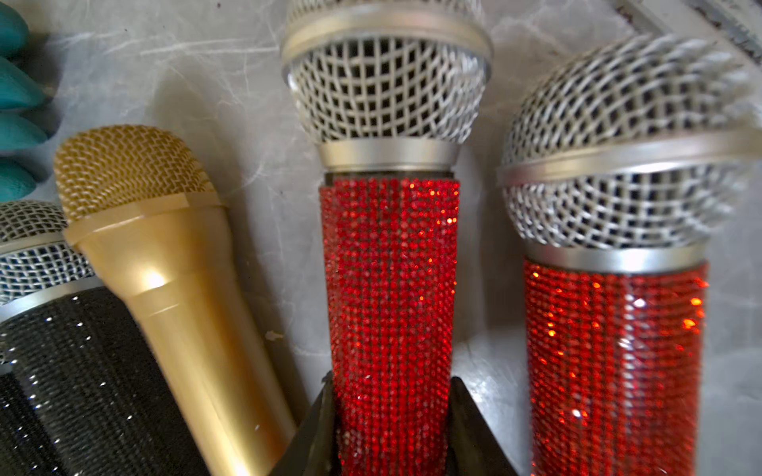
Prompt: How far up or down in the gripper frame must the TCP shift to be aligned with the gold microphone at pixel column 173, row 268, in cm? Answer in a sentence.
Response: The gripper's vertical error to the gold microphone at pixel column 173, row 268, expressed in its own frame, is 3.7 cm up.

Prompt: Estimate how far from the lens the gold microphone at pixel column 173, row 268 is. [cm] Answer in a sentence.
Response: The camera's distance to the gold microphone at pixel column 173, row 268 comes out to 9.5 cm.

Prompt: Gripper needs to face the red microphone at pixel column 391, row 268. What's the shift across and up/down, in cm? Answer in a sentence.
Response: Centering the claw on the red microphone at pixel column 391, row 268 means moving it 0.1 cm right and 5.3 cm up.

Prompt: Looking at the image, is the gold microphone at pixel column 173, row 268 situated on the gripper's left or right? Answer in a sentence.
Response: To line up with the gold microphone at pixel column 173, row 268, the gripper must shift left.

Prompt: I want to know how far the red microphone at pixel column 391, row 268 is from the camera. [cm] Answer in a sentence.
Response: As far as I can tell, the red microphone at pixel column 391, row 268 is 6.6 cm from the camera.

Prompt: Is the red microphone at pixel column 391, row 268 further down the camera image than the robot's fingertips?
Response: No.

